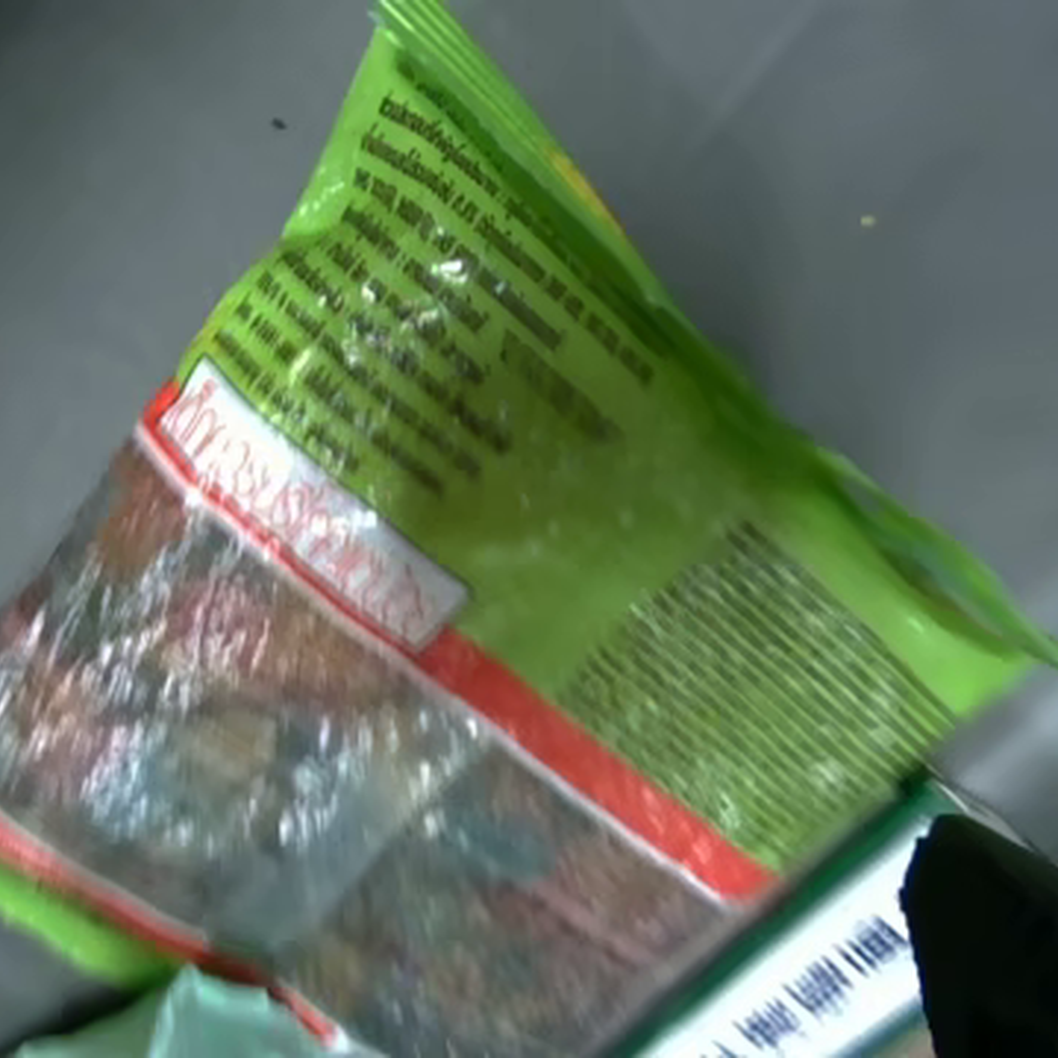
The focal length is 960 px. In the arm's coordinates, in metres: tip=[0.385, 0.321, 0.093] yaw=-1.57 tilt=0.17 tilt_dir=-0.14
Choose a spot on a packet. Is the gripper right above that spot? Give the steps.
Packet: pixel (480, 648)
Spot straight below the gripper: (425, 672)
Offset right in the picture ≈ 0.007 m
Offset up in the picture ≈ 0.004 m
Picture right, in the arm's axes = (cos(yaw), sin(yaw)) = (cos(-1.57), sin(-1.57)) = (0.001, -1.000)
Picture up, in the arm's axes = (-sin(yaw), cos(yaw)) = (1.000, 0.001)
Move = offset right · picture right + offset up · picture up = 0.007 · (0.001, -1.000) + 0.004 · (1.000, 0.001) = (0.004, -0.007) m
New position = tip + move = (0.385, 0.321) + (0.004, -0.007) = (0.389, 0.314) m
Length of the move = √(0.004² + (-0.007)²) = 0.008 m
Lined up (within 0.02 m)? 0.008 < 0.02, so yes
